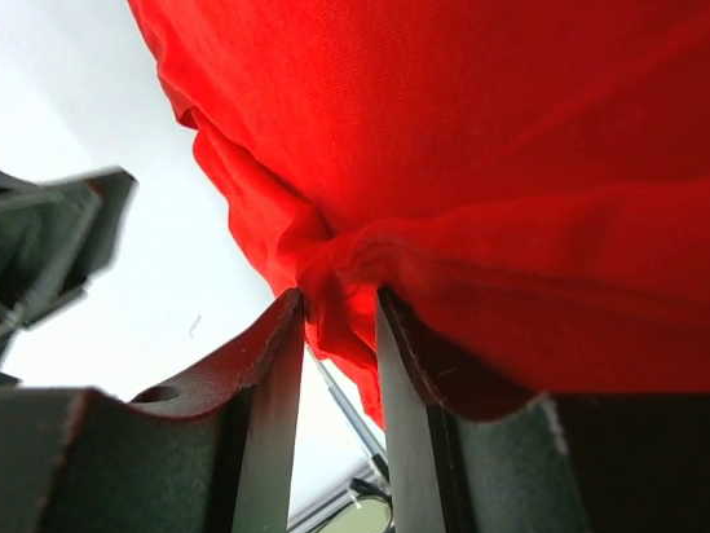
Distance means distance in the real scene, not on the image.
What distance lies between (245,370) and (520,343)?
52mm

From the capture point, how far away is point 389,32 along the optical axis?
9.3 cm

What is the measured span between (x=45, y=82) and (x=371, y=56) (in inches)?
20.23

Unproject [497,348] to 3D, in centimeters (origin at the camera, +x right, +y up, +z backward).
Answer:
(2.8, -1.6, -10.2)

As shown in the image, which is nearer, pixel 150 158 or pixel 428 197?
pixel 428 197

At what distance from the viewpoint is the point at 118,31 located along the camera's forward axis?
0.495 meters

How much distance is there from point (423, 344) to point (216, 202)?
20.62 inches

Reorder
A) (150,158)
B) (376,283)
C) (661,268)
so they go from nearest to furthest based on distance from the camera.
(661,268), (376,283), (150,158)

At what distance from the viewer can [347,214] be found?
14.4 centimetres

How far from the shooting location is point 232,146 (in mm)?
196

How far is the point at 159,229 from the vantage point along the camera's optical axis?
57.5 cm

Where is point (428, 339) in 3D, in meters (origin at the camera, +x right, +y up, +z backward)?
(0.016, -0.016, -0.110)

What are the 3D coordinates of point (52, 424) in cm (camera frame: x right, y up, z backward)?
(-2.1, -1.1, -3.4)

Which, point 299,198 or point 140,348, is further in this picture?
point 140,348

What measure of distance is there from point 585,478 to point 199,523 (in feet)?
0.153

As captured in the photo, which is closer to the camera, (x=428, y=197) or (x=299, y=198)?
(x=428, y=197)

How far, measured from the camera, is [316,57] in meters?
0.116

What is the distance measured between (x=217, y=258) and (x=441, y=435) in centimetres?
57.4

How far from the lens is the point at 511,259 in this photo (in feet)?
0.301

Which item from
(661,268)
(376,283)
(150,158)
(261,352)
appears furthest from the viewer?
(150,158)

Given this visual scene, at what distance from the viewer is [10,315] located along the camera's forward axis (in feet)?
0.878

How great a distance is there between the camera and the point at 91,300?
56.9 centimetres

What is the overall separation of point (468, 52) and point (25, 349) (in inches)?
24.81
